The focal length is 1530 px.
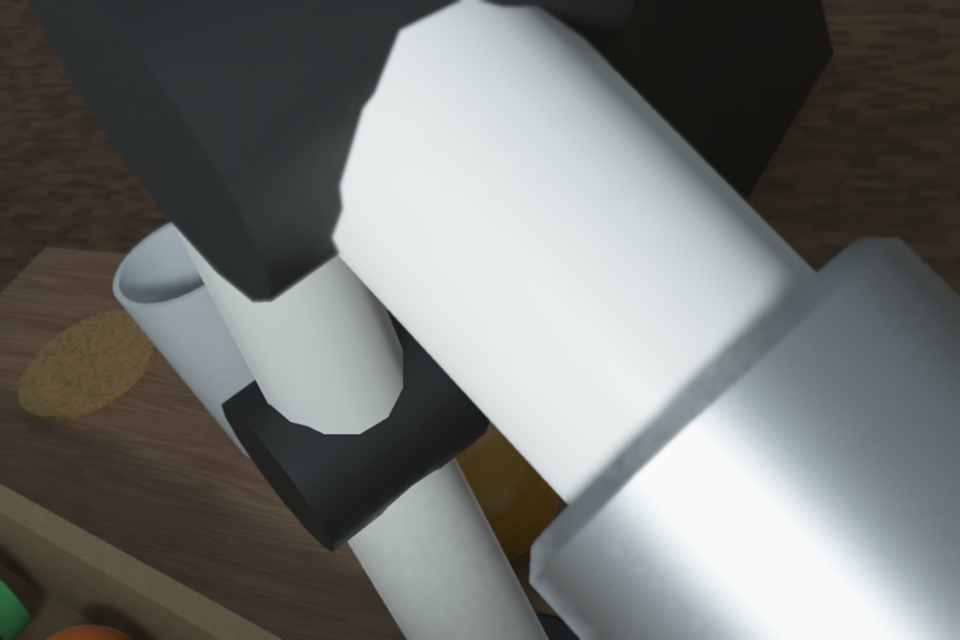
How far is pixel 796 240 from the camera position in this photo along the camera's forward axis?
2238 millimetres

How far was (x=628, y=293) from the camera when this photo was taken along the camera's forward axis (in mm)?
172

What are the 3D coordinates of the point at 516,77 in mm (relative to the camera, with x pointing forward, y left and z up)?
(179, -4, 28)

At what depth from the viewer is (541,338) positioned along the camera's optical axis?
175 mm

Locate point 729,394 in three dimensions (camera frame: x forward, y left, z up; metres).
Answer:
(0.159, -0.026, -0.008)

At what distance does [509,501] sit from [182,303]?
17.5 cm

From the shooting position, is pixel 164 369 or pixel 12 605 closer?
pixel 12 605

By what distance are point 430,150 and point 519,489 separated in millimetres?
430

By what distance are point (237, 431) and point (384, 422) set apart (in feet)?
0.174

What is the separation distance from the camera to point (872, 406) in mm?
159

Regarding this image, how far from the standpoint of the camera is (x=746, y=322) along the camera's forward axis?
0.172 m

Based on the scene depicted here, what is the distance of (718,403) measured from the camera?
159mm

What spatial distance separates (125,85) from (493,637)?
34.0 centimetres

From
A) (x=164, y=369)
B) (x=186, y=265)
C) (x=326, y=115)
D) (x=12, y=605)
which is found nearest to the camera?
(x=326, y=115)

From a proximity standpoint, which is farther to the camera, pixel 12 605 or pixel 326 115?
pixel 12 605

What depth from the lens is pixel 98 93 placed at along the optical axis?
20.3cm

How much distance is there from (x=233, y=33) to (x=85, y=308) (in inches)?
30.14

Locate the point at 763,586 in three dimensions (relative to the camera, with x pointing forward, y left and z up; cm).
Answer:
(15.8, -2.9, -2.8)

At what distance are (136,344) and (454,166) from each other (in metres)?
0.701

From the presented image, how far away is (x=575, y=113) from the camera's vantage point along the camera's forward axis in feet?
0.584

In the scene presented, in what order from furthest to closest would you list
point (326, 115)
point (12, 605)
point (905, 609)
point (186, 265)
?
point (186, 265)
point (12, 605)
point (326, 115)
point (905, 609)

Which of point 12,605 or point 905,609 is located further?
point 12,605

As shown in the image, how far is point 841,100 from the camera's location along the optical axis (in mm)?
2463
